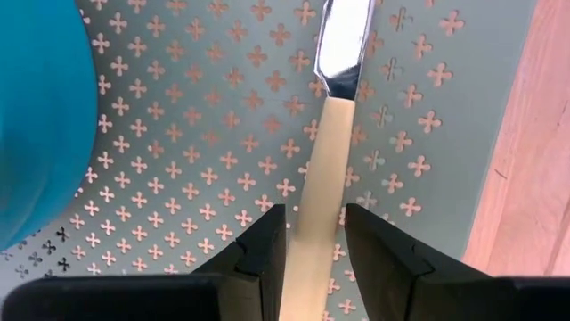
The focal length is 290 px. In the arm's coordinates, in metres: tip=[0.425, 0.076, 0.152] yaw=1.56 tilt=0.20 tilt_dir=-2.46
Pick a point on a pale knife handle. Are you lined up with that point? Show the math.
Pale knife handle: at (312, 244)
Spot straight below the gripper: (313, 213)
Error right in the picture ≈ 0.000 m
Error up in the picture ≈ -0.007 m
Picture right, in the arm's axes = (cos(yaw), sin(yaw)) = (cos(1.56), sin(1.56)) = (0.011, 1.000)
Picture up, in the arm's axes = (-sin(yaw), cos(yaw)) = (-1.000, 0.011)
Move = error right × picture right + error up × picture up = 0.000 × (0.011, 1.000) + (-0.007) × (-1.000, 0.011) = (0.007, 0.000) m
New position = tip + move = (0.425, 0.076) + (0.007, 0.000) = (0.432, 0.076) m
Length of the move = √(0.007² + 0.000²) = 0.007 m
Lined up (within 0.02 m)? 0.007 < 0.02, so yes
